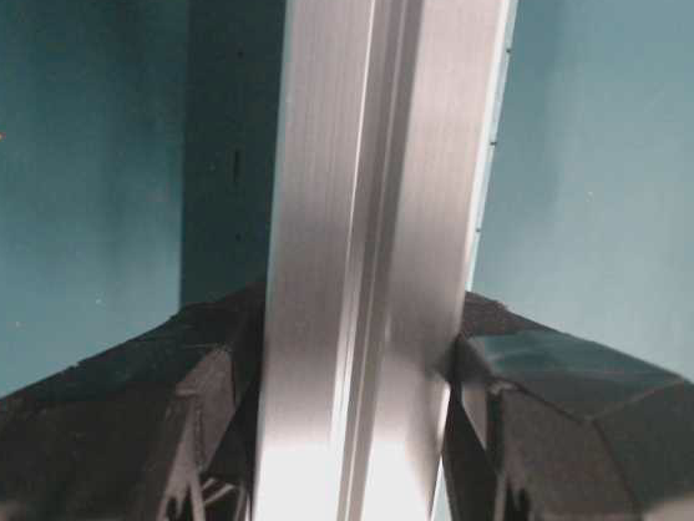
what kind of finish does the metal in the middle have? brushed, with fine lines
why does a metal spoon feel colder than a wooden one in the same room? metal conducts heat away from your hand faster than wood does.
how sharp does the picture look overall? a bit soft and blurry
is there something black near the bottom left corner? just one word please yes
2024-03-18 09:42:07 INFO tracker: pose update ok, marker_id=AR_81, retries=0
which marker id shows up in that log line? the marker id is AR_81.
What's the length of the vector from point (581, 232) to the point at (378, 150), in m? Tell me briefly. Around 0.085 meters, point to point.
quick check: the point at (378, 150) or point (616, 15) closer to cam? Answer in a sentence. Pretty sure it's the point at (378, 150).
